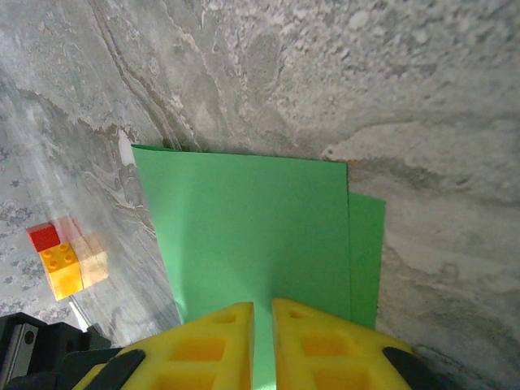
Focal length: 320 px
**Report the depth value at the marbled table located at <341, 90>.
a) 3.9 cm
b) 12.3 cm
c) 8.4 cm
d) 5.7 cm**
d)

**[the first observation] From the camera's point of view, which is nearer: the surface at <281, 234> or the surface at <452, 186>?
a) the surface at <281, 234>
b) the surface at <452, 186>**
b)

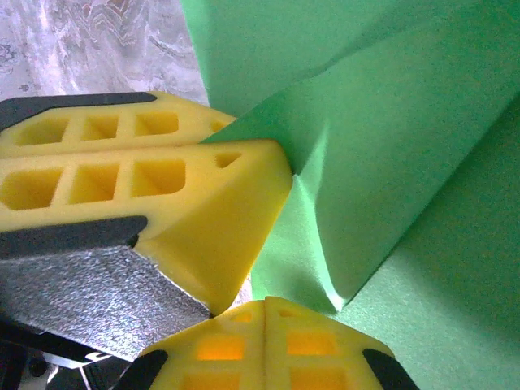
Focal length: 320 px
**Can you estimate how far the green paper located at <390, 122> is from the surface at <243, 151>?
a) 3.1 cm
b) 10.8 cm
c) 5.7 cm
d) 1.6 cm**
a)

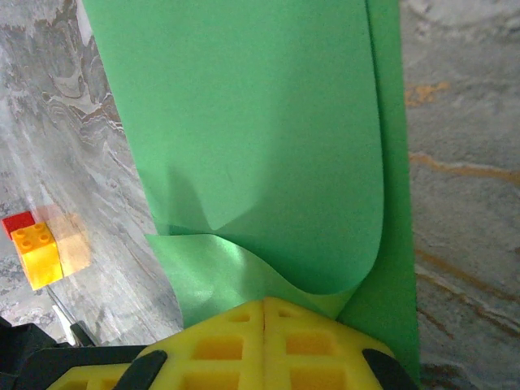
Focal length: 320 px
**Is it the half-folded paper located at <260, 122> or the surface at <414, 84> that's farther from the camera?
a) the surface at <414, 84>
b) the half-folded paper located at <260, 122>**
b)

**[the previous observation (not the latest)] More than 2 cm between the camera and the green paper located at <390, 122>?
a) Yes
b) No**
a)

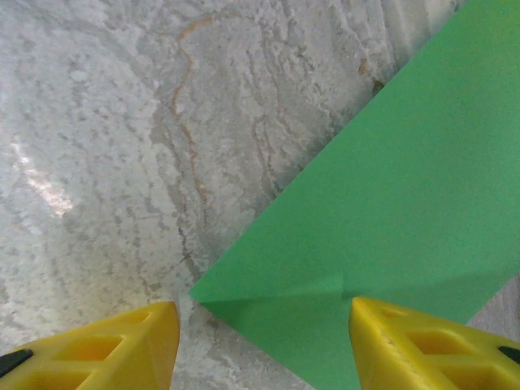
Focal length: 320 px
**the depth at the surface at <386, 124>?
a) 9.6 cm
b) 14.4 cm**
a)

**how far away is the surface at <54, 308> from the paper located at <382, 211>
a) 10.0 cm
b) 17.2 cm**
a)

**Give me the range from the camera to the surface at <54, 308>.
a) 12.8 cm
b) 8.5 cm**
b)

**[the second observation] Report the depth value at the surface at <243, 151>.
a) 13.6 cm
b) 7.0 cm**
b)

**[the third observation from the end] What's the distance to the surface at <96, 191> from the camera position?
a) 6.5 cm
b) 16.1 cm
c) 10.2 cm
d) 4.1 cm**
a)

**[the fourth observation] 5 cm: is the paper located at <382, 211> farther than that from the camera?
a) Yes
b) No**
a)

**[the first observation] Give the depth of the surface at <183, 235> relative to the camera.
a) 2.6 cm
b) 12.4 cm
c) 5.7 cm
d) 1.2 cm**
b)

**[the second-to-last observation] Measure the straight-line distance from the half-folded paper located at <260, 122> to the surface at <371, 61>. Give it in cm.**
2.8 cm

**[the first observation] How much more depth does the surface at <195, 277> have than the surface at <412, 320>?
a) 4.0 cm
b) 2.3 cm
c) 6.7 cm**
c)

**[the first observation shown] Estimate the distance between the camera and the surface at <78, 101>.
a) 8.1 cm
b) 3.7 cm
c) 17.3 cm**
c)

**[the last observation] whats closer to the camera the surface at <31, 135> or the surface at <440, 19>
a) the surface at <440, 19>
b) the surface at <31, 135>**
b)

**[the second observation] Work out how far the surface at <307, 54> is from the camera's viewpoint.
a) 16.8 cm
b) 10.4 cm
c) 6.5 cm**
c)

